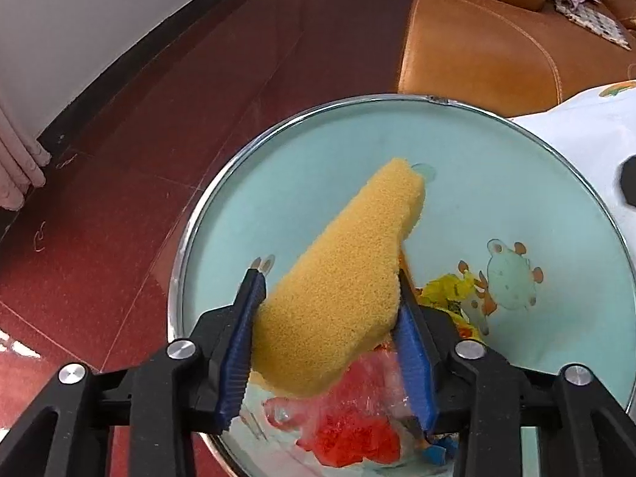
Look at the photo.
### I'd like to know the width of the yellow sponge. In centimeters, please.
About 3.4 centimetres

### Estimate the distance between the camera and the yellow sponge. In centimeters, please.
About 10.1 centimetres

